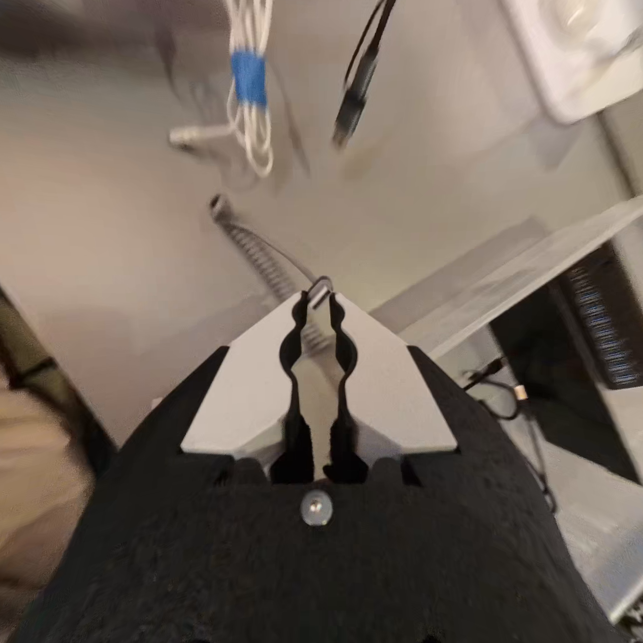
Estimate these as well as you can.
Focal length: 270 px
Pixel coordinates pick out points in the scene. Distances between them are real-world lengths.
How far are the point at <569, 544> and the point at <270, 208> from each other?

About 35.3 cm.

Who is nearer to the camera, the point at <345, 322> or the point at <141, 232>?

The point at <345, 322>.

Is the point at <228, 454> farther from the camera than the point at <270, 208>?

No.

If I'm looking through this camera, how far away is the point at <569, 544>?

About 20.7 cm.

